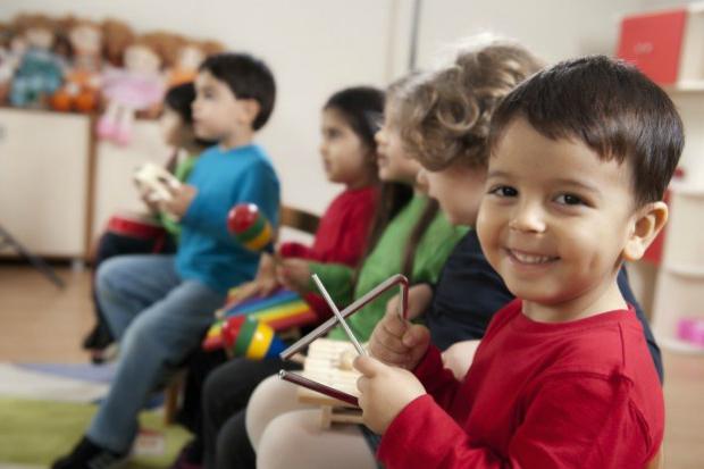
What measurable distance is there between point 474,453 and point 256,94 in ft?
4.46

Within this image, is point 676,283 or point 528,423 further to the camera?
point 676,283

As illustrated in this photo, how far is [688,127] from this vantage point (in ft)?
11.0

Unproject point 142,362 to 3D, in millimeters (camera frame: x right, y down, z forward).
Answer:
(-420, 257, 1468)

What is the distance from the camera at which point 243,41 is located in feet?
12.2

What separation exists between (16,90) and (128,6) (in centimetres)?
69

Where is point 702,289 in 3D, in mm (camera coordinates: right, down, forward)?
(1495, 233, 3123)

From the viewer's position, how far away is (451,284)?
3.02 ft

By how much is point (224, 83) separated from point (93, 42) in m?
1.94

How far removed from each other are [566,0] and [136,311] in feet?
9.91

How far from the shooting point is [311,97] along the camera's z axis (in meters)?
3.85

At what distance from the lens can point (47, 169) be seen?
131 inches

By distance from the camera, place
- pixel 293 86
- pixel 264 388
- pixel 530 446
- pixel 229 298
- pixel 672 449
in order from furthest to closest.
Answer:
1. pixel 293 86
2. pixel 672 449
3. pixel 229 298
4. pixel 264 388
5. pixel 530 446

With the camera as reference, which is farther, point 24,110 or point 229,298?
point 24,110

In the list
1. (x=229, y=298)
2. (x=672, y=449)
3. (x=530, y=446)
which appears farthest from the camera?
(x=672, y=449)

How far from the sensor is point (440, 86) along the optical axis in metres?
0.98

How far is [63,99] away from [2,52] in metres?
0.35

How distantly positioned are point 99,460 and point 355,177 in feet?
2.49

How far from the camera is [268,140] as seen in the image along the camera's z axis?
3812 mm

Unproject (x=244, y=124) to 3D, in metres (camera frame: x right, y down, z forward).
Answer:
(-0.26, -0.27, 1.77)

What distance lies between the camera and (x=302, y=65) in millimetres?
3811

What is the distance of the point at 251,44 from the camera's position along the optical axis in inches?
148
